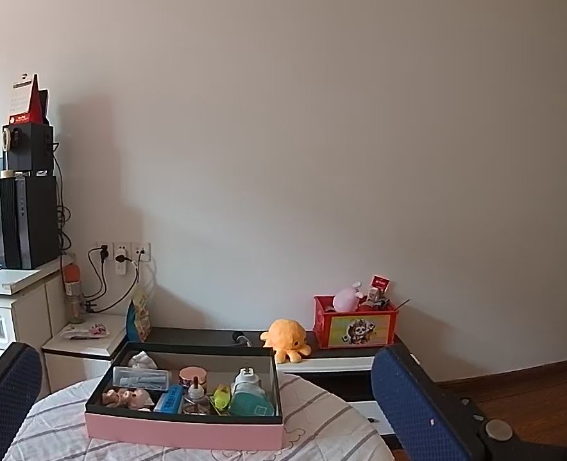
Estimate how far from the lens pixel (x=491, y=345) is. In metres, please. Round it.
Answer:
1.8 m
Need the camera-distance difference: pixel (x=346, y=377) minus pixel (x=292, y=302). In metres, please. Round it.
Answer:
-0.3 m
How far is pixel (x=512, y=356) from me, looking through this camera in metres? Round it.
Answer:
1.9 m
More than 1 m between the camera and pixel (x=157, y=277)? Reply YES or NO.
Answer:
YES
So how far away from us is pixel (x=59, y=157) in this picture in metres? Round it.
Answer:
1.5 m
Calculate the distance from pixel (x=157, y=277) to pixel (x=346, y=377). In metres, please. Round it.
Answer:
0.9 m
